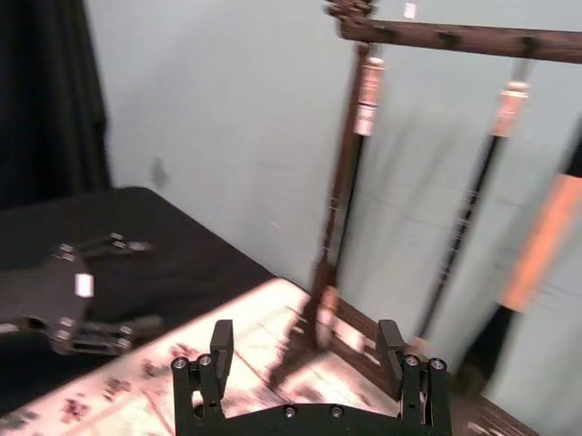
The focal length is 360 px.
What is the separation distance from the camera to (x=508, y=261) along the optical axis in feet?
1.062

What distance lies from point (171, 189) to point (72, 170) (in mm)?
259

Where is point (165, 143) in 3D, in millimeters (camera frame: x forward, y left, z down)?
(831, 288, -173)

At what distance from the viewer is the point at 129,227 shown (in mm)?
679

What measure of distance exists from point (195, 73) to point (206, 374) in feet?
2.079

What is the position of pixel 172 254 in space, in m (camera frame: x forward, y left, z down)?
(0.596, 0.194, 0.061)

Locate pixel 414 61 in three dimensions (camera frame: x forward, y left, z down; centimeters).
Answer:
(34.7, -12.2, -15.3)

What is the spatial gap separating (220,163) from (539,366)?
1.807 ft

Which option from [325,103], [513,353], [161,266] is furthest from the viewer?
[161,266]

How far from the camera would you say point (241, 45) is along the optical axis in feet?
1.774

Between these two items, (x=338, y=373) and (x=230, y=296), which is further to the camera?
(x=230, y=296)

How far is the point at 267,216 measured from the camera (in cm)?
59.5

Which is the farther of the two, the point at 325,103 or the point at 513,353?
the point at 325,103

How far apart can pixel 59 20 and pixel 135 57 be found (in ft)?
0.523

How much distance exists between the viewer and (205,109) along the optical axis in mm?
661

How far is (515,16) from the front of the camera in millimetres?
293

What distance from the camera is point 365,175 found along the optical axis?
0.427 metres

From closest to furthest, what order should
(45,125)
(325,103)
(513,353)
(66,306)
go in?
(66,306)
(513,353)
(325,103)
(45,125)

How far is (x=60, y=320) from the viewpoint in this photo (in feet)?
0.859

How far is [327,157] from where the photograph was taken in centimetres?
46.5

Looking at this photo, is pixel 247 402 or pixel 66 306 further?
pixel 247 402

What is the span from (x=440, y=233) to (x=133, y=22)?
79.8cm

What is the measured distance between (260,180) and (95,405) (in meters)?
0.373
